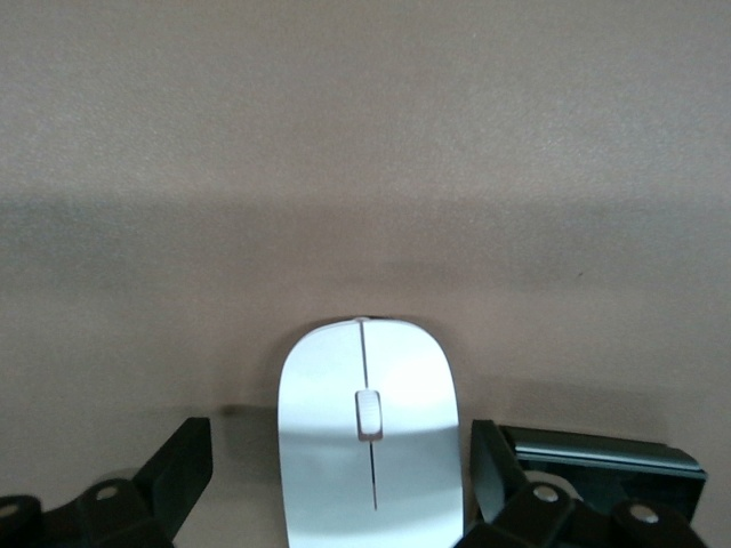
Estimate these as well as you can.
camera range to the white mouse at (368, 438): 13.4 cm
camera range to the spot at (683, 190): 14.7 cm
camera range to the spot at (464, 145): 14.0 cm
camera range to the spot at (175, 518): 12.3 cm
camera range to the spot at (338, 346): 13.6 cm
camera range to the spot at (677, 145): 14.5 cm
